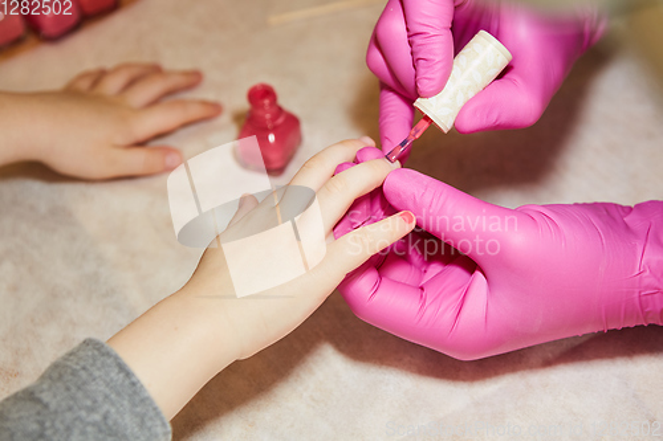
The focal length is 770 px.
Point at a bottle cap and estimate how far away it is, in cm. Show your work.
Pixel: (466, 78)
Opposite edges: (432, 121), (499, 41)
Apparent span = √((499 − 432)² + (121 − 41)²) = 104 px
True span ≈ 3.3 cm
Depth = focal length × true span ÷ apparent span = 770 × 3.3 ÷ 104 = 24.4 cm
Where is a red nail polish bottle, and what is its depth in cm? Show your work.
Pixel: (269, 130)
Opposite edges: (261, 84), (276, 175)
Apparent span = √((276 − 261)² + (175 − 84)²) = 92 px
True span ≈ 3.7 cm
Depth = focal length × true span ÷ apparent span = 770 × 3.7 ÷ 92 = 31.0 cm
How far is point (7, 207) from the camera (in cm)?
30.8
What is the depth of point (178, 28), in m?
0.377
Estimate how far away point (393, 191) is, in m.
0.238
